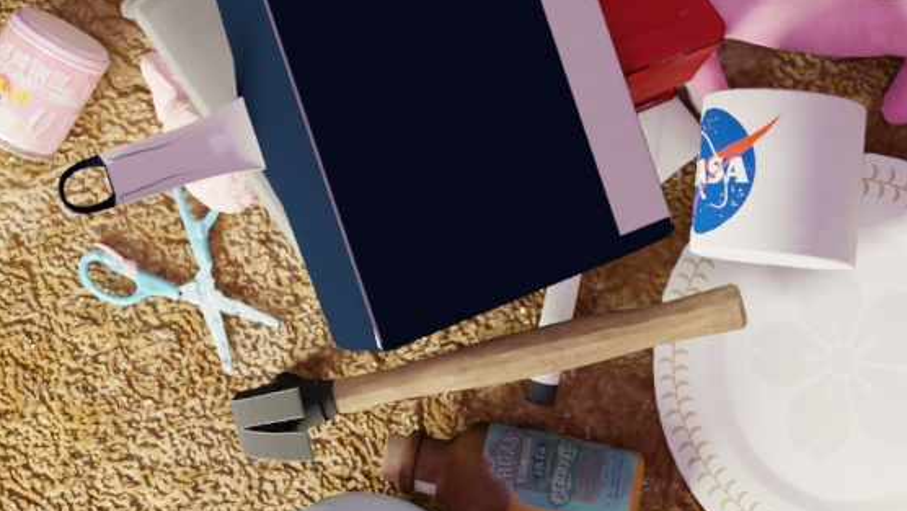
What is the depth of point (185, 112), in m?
0.890
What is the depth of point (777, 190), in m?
0.817
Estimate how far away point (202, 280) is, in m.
0.953
